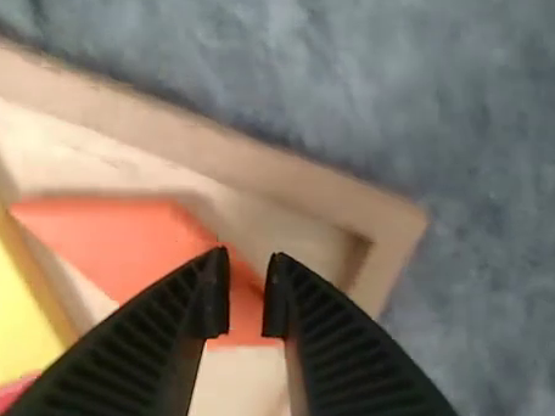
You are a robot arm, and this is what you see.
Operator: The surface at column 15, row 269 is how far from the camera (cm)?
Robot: Roughly 12.2cm.
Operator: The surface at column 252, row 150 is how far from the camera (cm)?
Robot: Roughly 11.6cm.
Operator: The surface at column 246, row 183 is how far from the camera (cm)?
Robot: Roughly 11.9cm.
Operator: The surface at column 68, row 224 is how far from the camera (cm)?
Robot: Roughly 12.1cm.
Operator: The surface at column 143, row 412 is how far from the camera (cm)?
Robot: Roughly 8.4cm.
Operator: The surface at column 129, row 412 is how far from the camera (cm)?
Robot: Roughly 8.3cm.
